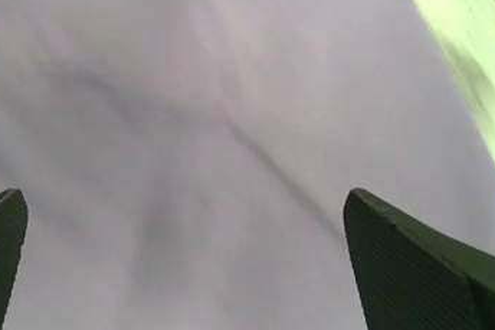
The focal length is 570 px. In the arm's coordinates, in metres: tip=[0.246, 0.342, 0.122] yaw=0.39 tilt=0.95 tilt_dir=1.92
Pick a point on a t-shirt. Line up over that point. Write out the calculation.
T-shirt: pixel (120, 6)
Where the gripper would land: (173, 189)
Error right in the image ≈ -0.026 m
Error up in the image ≈ 0.082 m
Image right, in the arm's axes = (cos(yaw), sin(yaw)) = (cos(0.39), sin(0.39)) = (0.925, 0.380)
Image up, in the arm's axes = (-sin(yaw), cos(yaw)) = (-0.380, 0.925)
Move = error right · image right + error up · image up = -0.026 · (0.925, 0.380) + 0.082 · (-0.380, 0.925) = (-0.055, 0.066) m
Target = tip + move = (0.246, 0.342) + (-0.055, 0.066) = (0.191, 0.408) m
Length of the move = √((-0.055)² + 0.066²) = 0.086 m
Lined up to begin with (within 0.02 m)? 0.086 ≥ 0.02, so no
